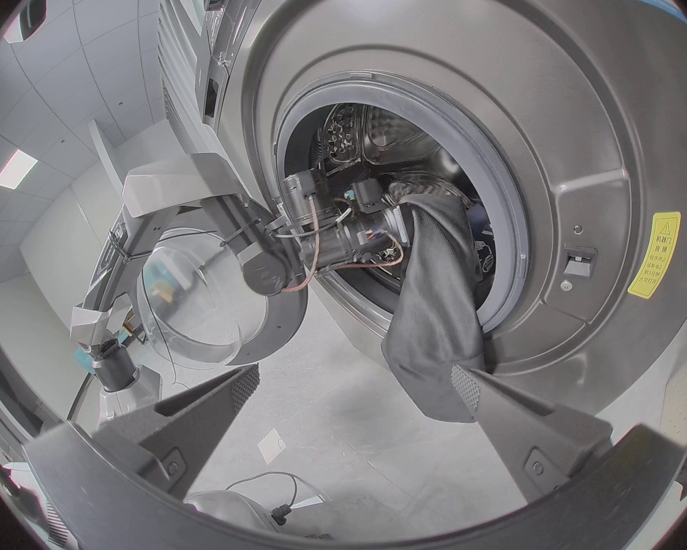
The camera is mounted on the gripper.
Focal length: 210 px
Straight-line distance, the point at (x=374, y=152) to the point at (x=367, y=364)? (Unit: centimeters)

60.9 cm

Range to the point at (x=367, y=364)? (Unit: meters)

0.619 m

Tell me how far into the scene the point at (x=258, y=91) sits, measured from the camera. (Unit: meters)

0.174 m

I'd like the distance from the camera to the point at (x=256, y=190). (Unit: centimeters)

35.6 cm

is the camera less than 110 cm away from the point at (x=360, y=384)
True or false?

true

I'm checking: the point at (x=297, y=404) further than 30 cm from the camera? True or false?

true

